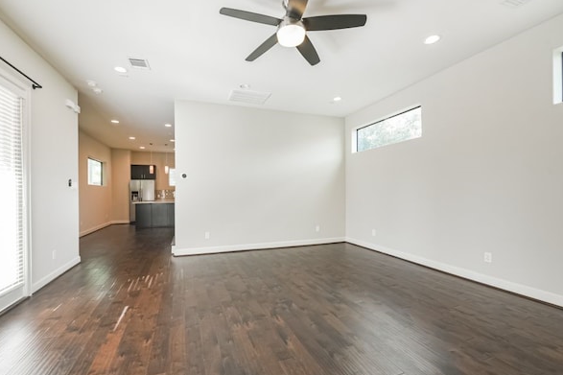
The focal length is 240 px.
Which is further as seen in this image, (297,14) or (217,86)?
(217,86)

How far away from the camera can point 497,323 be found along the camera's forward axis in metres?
2.21

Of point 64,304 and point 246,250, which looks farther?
point 246,250

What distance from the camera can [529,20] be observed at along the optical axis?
2588mm

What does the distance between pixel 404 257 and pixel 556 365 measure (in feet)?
8.31

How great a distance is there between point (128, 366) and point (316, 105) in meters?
4.71

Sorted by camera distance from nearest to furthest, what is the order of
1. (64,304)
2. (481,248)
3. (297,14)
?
(297,14), (64,304), (481,248)

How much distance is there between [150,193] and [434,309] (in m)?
9.61

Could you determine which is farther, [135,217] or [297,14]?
[135,217]

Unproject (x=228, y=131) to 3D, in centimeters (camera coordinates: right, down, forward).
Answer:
(-106, -110, 475)

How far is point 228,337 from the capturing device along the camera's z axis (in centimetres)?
194

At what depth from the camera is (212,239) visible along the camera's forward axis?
15.1ft

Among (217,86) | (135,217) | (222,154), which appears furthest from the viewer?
(135,217)

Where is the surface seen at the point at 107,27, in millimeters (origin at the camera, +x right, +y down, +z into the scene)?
(-1784, -1639, 2413)

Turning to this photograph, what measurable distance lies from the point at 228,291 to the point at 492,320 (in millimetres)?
2593

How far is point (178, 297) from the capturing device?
2.65 metres

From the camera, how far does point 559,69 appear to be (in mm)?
2626

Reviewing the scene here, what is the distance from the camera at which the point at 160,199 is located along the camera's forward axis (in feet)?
31.2

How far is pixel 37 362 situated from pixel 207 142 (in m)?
3.65

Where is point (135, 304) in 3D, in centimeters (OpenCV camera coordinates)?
(-152, 122, 246)

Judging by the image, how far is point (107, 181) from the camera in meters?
8.26

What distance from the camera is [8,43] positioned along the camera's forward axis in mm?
2352

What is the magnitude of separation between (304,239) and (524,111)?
387cm
